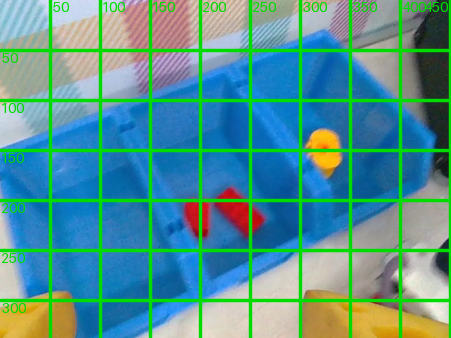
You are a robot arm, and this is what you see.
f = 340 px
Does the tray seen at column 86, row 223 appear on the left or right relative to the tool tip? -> left
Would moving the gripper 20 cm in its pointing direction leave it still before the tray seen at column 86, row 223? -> yes
